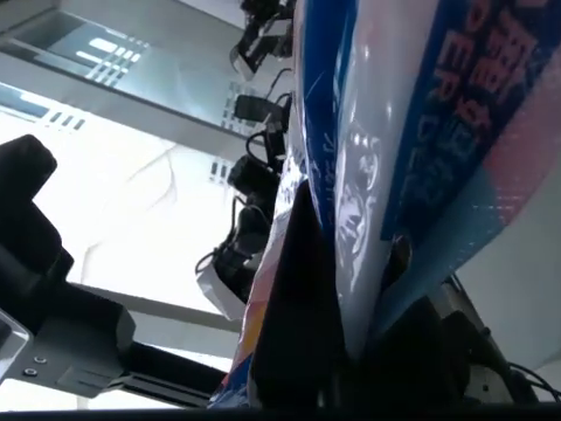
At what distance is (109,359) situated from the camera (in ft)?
1.00

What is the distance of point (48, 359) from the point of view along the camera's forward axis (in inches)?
11.30

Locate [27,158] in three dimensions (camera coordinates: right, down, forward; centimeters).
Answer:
(-15.5, -3.2, 23.9)

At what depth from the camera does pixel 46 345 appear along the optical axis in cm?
27.8

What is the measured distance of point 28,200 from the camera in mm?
236

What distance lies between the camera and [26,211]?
23.6cm

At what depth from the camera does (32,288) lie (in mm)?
251

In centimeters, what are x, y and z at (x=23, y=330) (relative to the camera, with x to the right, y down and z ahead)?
(-17.2, 8.0, 26.1)

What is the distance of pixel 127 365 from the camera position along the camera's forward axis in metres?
0.32

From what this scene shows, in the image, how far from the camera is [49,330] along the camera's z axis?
274 mm

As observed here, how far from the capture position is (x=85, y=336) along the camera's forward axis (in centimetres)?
29.0
